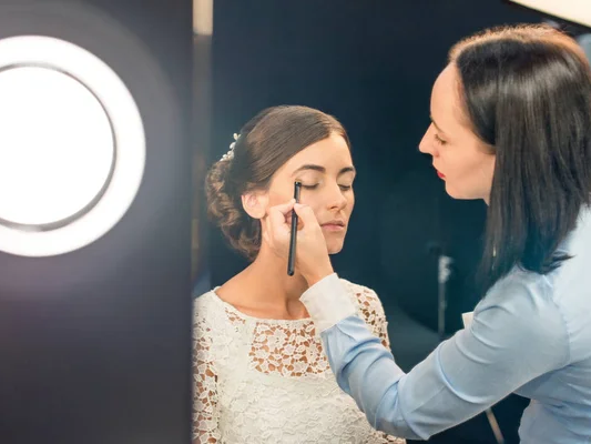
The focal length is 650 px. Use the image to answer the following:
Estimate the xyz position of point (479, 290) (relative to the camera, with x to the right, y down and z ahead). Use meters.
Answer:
(0.31, 0.12, 1.10)

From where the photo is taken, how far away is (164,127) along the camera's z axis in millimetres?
908

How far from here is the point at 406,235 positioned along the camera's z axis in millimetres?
1088

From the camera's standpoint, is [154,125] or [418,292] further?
[418,292]

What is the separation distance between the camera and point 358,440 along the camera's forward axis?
1.05m

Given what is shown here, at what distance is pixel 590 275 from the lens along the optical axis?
874 millimetres

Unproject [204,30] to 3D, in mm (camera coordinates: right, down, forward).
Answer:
(-131, -276, 942)

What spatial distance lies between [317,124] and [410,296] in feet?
1.09

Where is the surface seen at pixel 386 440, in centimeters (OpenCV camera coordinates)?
(15, 36, 108)

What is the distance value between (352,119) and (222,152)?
8.7 inches

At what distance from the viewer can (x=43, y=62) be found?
84cm

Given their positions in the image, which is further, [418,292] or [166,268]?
[418,292]

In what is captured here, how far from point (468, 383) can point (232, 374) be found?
1.15 ft

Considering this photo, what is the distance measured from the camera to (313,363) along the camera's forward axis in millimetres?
1023

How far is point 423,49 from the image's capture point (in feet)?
3.54

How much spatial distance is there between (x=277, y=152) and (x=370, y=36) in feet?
0.84

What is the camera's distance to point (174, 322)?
938 millimetres

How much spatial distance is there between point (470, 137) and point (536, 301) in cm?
25

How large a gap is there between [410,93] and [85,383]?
2.20 ft

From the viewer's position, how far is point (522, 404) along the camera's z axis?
112cm

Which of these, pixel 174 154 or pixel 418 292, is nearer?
pixel 174 154
